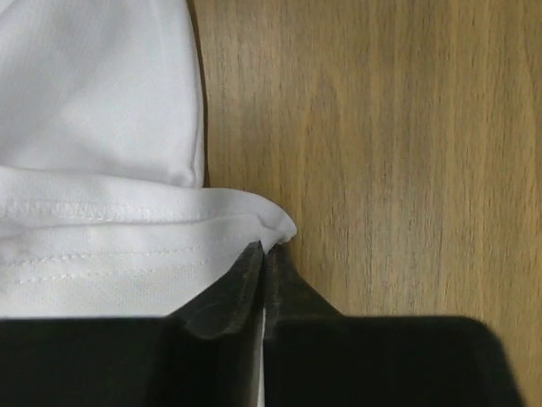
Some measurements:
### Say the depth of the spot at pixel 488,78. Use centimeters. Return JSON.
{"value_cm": 13.3}

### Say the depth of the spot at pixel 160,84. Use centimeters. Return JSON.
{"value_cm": 13.8}

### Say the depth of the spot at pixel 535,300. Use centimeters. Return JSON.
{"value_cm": 14.9}

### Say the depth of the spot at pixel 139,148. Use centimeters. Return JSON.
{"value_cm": 14.2}

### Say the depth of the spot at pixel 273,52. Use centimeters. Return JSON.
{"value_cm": 13.6}

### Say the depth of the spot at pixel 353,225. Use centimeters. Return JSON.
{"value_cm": 14.7}

